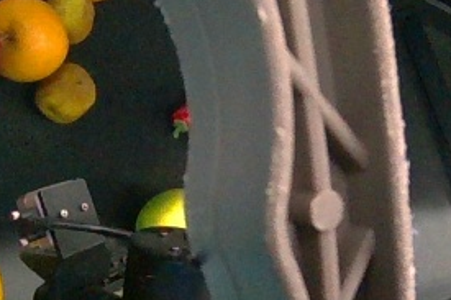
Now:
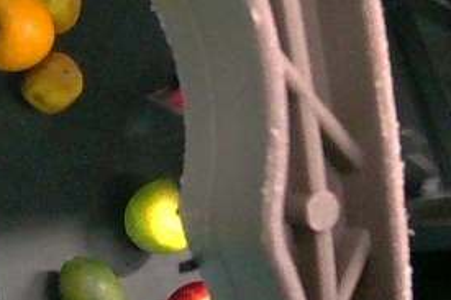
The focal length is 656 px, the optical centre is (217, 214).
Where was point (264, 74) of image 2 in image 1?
moved
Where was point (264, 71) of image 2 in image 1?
moved
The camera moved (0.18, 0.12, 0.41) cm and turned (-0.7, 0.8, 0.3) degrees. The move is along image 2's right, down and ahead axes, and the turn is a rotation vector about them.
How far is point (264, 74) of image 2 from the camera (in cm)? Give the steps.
Same point in image 1: it moved, so can't triangulate
Estimated depth ≈ 6.1 cm
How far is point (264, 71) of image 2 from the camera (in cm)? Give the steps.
Same point in image 1: it moved, so can't triangulate
Estimated depth ≈ 6.1 cm
